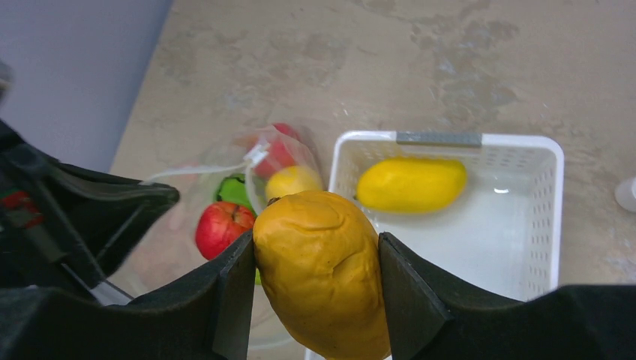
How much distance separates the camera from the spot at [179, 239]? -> 521 mm
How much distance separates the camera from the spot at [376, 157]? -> 384 mm
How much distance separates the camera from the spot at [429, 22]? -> 429 mm
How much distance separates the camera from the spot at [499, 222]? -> 357 mm
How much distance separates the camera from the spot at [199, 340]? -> 73 mm
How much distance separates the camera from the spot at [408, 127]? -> 415 mm
